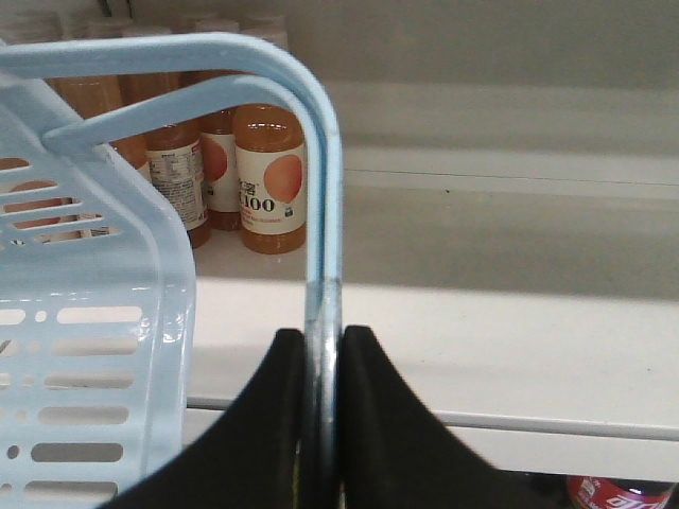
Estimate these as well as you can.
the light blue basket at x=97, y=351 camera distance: 0.24 m
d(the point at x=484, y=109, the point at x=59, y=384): 0.51 m
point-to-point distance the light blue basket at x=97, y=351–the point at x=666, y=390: 0.37 m
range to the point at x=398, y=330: 0.42 m
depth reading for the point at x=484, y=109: 0.60 m
